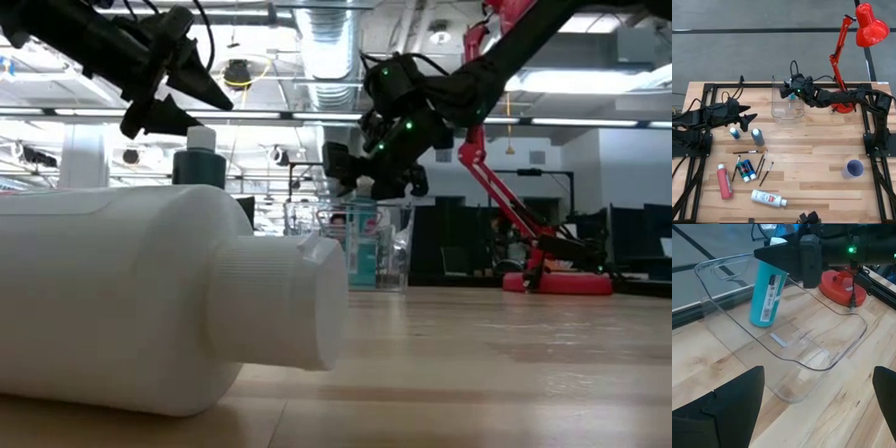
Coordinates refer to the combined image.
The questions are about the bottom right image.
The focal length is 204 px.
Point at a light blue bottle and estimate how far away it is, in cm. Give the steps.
Position in the image: (767, 293)
Opposite edges: (753, 292), (779, 298)
Span in the image = √((779 - 753)² + (298 - 292)²) = 27 px
True span ≈ 4.5 cm
Depth = focal length · true span / span in the image = 204 · 4.5 / 27 = 34.0 cm
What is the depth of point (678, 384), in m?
0.283
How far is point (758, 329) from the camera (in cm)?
40.4
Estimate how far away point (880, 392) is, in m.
0.099
